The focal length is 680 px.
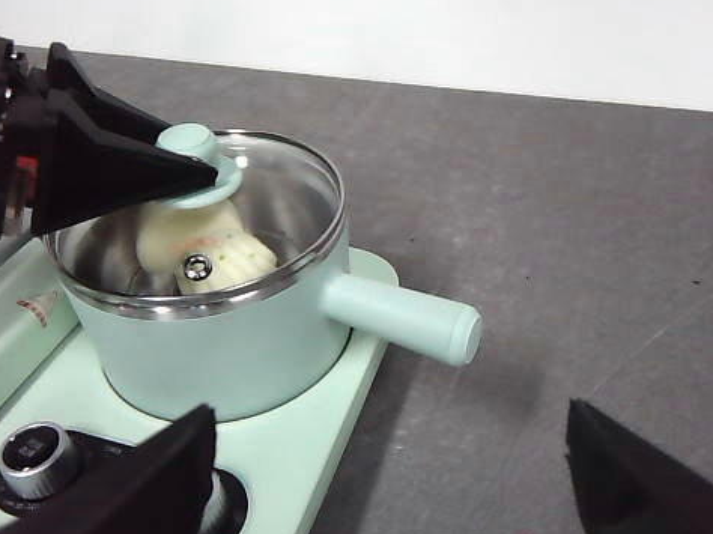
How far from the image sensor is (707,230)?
1.847 feet

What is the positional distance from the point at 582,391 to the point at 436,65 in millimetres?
478

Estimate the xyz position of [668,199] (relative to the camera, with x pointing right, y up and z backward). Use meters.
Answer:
(0.282, 0.061, -0.601)

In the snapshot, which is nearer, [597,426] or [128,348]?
[597,426]

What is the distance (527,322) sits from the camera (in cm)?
49.5

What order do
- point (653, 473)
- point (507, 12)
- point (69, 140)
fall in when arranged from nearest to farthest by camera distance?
point (653, 473) → point (69, 140) → point (507, 12)

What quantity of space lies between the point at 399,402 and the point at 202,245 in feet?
0.537

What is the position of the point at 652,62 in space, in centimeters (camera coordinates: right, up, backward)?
(31.7, 22.0, -71.5)

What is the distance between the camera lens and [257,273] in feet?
1.229

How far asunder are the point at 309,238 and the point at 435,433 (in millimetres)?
146

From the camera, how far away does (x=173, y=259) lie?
15.99 inches

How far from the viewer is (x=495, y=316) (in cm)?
50.1

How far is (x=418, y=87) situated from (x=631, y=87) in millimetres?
239

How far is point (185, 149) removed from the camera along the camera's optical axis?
0.344 m

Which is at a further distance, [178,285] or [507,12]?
[507,12]

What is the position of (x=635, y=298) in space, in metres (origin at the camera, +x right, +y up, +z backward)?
(0.212, -0.024, -0.507)

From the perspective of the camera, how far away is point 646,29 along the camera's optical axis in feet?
2.286

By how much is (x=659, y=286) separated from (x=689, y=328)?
47mm

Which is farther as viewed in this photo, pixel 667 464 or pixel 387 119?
pixel 387 119

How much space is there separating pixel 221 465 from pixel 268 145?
0.626ft

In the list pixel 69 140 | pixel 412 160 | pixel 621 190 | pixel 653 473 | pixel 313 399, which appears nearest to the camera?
pixel 653 473

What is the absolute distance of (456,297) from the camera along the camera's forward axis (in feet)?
1.711

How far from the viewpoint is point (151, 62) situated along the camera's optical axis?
0.896 metres
